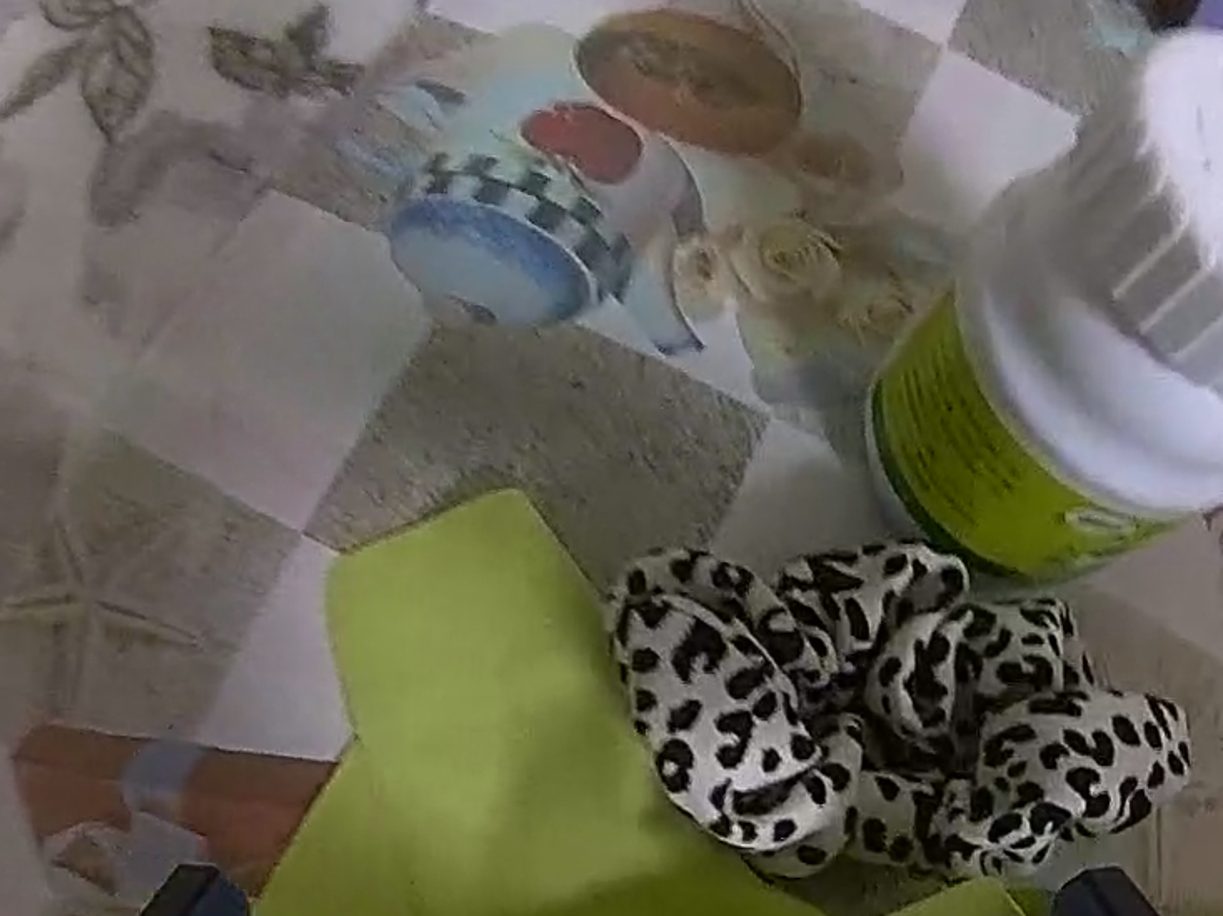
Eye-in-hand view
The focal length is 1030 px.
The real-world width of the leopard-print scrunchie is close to 0.053 metres.
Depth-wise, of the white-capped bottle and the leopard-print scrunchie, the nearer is the white-capped bottle.
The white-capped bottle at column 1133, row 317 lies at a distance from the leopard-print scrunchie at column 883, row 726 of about 0.077 metres.
